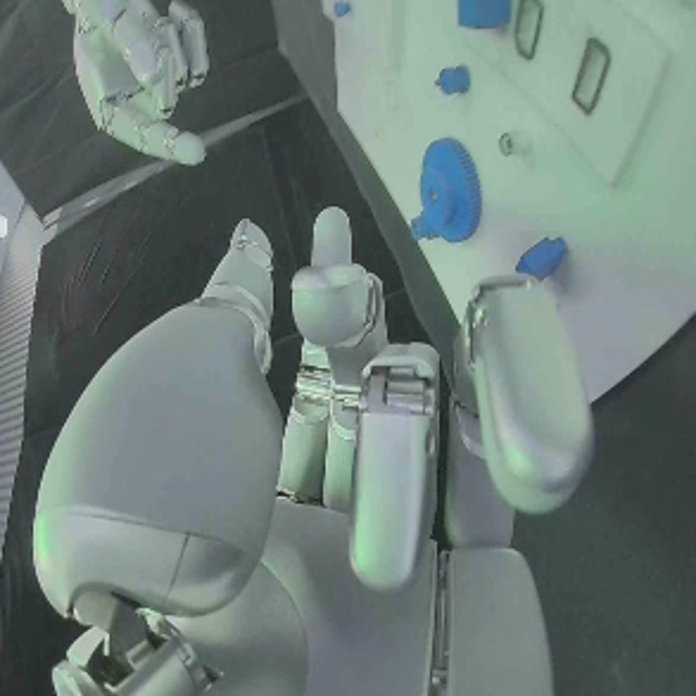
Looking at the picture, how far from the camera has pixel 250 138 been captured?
3.498ft

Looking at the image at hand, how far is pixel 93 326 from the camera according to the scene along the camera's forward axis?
0.796 metres

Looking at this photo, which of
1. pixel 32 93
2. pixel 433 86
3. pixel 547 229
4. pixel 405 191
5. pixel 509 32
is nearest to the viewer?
pixel 509 32

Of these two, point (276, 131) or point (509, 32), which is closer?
point (509, 32)

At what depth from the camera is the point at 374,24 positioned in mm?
223

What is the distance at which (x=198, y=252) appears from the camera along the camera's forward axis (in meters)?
0.879

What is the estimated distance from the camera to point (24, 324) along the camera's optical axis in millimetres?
818

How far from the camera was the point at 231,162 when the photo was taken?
103.0 cm

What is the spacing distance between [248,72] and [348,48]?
0.946 m

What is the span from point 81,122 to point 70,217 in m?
0.407

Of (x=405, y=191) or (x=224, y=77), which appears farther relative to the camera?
(x=224, y=77)

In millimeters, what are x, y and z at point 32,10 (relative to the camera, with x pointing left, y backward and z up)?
(918, -425, 859)

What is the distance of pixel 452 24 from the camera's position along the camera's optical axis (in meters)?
0.159

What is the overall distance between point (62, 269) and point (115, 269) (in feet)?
1.053

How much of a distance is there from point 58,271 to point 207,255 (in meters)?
0.718

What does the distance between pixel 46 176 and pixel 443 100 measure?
4.891ft

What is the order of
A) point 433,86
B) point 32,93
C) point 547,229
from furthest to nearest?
point 32,93
point 433,86
point 547,229

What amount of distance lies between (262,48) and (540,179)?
127.4 cm

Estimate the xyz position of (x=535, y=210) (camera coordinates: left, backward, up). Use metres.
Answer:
(-0.108, -0.162, 0.058)

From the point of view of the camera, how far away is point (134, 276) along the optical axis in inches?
33.85

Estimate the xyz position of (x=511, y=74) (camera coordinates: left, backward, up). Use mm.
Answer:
(-92, -136, 108)

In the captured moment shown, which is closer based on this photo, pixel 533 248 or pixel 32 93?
pixel 533 248

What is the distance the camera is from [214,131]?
108.7 centimetres
